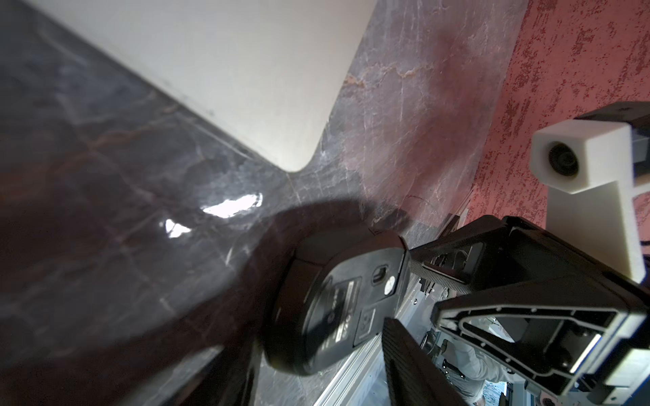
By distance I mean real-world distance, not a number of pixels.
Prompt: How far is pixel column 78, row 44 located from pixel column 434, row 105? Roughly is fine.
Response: 8 inches.

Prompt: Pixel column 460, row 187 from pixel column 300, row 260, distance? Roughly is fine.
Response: 18 inches.

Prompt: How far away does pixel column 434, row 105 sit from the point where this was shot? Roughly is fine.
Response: 8 inches.

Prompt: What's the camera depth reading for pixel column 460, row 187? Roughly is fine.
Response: 18 inches.

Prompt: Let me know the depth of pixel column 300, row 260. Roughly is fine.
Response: 4 inches.

